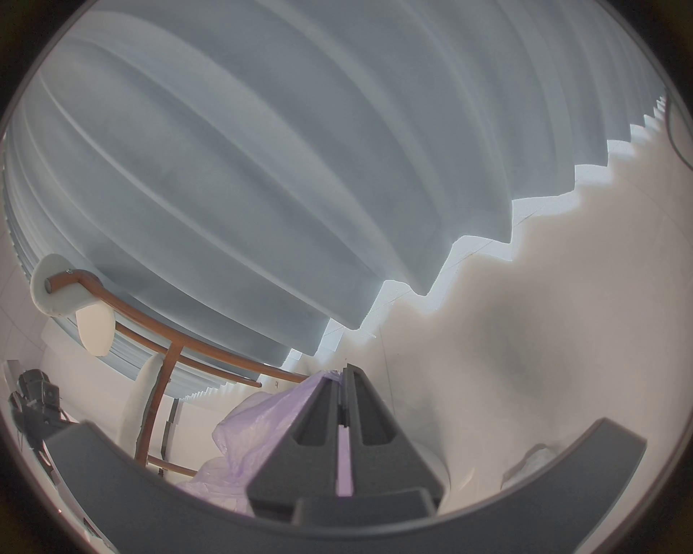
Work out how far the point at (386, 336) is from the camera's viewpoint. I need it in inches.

17.6

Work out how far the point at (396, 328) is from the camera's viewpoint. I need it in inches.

17.4

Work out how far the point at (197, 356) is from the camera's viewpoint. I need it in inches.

22.5

